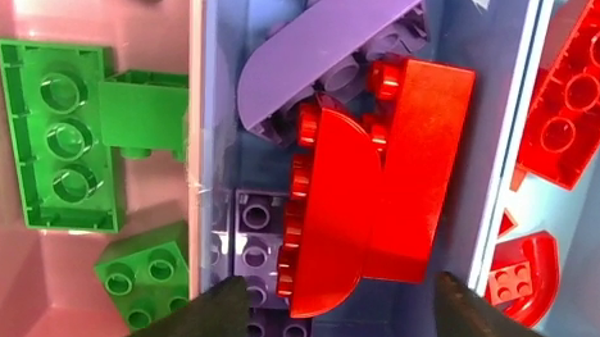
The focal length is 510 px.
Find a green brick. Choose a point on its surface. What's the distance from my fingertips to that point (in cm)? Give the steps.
Where the fingertips would meet: pixel (339, 284), depth: about 14.9 cm
Green brick: pixel (71, 189), depth: about 17.7 cm
Ahead = object depth - fingertip depth = 17.7 - 14.9 = 2.8 cm
Right of the fingertips: about -9.6 cm
Down from the fingertips: about -3.0 cm
Straight-line distance = sqrt(ahead^2 + right^2 + down^2) = sqrt(2.8^2 + (-9.6)^2 + (-3.0)^2) = 10.4 cm
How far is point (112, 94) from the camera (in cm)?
14.7
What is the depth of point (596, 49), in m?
0.17
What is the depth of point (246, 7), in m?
0.16
